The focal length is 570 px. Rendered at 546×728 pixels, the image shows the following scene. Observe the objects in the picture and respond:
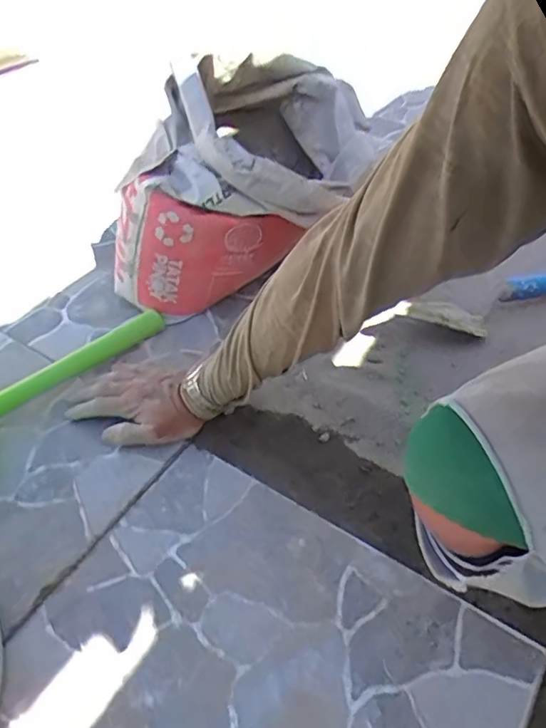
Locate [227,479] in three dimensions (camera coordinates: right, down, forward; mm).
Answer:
(-50, 126, 617)

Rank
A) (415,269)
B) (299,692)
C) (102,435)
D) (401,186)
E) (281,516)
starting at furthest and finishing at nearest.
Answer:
1. (102,435)
2. (281,516)
3. (299,692)
4. (415,269)
5. (401,186)

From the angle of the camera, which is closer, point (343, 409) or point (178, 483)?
point (178, 483)

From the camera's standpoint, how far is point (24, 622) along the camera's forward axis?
1.708ft

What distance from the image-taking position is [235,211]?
2.226ft

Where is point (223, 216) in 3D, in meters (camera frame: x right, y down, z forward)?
(-0.060, -0.178, 0.681)

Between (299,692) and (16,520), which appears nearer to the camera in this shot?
(299,692)

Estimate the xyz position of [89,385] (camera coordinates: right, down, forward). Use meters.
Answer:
(-0.223, 0.026, 0.685)

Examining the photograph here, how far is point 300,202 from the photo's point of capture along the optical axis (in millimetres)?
669

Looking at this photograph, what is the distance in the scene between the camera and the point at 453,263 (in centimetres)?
36.6

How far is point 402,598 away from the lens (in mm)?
530

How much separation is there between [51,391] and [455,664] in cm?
52.5

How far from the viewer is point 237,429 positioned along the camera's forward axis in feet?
2.186

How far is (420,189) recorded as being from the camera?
0.340m

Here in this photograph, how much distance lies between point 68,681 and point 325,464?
0.322 metres

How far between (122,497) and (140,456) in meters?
0.050

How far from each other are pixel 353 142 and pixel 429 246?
45.8 cm

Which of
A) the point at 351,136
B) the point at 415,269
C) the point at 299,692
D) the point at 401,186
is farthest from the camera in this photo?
the point at 351,136

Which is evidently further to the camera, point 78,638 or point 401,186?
point 78,638

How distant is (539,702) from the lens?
471 mm

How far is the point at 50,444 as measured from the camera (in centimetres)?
65.4

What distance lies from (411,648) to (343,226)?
0.370 meters

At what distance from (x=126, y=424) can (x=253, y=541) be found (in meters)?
0.197
